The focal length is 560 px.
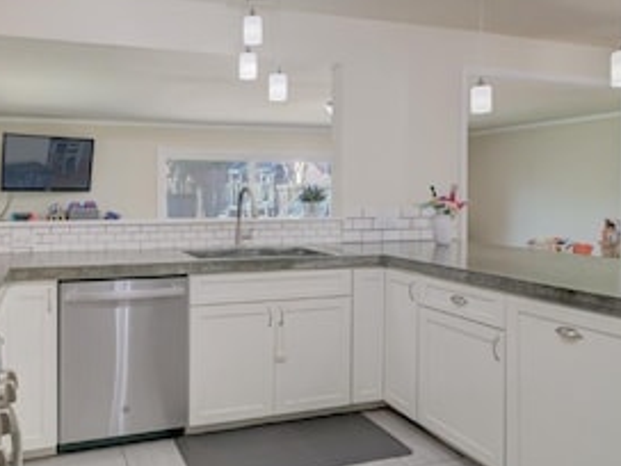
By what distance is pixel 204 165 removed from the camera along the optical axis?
7116mm

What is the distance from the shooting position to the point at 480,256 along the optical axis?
2.96 m

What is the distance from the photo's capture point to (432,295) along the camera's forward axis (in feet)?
8.82

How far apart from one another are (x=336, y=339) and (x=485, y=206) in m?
6.25

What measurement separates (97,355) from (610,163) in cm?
638

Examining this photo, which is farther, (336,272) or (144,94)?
(144,94)

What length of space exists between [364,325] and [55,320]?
1.53 meters

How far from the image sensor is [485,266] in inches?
101

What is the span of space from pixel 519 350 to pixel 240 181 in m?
5.52

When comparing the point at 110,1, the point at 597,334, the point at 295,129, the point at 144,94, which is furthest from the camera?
the point at 295,129

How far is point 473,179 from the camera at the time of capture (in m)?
8.84

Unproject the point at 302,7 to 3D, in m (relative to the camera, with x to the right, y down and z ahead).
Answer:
(-0.08, -1.32, 3.28)

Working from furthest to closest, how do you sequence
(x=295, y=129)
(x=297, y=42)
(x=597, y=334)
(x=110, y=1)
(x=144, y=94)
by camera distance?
(x=295, y=129), (x=144, y=94), (x=297, y=42), (x=110, y=1), (x=597, y=334)

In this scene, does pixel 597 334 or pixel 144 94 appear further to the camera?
pixel 144 94

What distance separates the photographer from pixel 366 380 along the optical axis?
3033mm

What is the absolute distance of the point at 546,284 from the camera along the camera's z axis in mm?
2115

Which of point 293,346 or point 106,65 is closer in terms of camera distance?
point 293,346

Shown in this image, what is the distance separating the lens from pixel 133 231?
9.85 feet

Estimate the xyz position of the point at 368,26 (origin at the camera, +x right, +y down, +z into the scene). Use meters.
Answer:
(0.33, -1.30, 3.57)

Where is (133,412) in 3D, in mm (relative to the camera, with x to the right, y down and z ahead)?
(-828, 815, 2514)

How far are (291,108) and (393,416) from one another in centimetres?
371

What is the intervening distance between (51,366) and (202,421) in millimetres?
749

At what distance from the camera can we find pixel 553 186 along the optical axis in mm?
7650
